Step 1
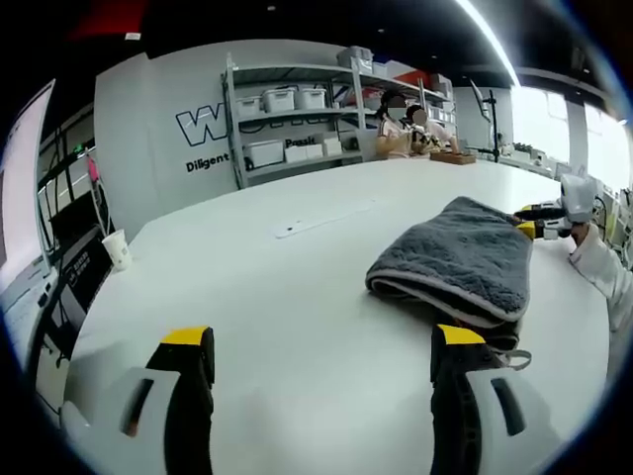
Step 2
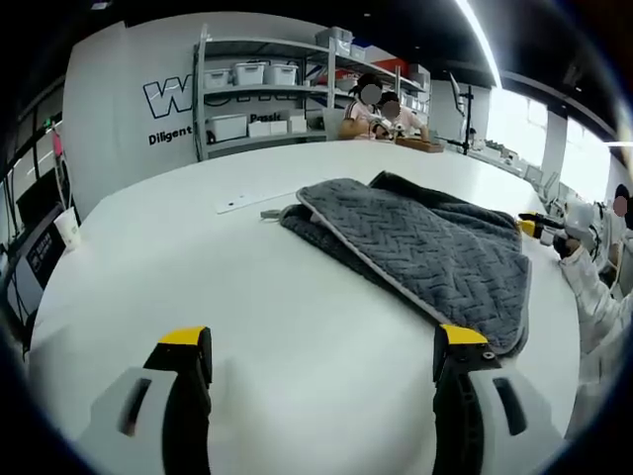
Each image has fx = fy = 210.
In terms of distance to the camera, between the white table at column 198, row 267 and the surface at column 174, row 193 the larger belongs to the surface at column 174, row 193.
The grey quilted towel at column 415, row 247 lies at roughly 21 cm from the camera.
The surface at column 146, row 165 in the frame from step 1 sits 169 cm from the camera.
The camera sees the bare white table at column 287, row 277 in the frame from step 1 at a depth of 27 cm.
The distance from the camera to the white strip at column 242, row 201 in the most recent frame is 37 cm.
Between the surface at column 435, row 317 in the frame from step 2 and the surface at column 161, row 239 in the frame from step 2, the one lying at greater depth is the surface at column 161, row 239 in the frame from step 2.
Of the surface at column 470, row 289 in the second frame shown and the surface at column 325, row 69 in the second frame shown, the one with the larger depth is the surface at column 325, row 69 in the second frame shown.
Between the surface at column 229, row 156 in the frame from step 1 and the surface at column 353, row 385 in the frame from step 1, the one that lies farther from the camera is the surface at column 229, row 156 in the frame from step 1.
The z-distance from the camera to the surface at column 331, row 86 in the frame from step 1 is 251 cm.
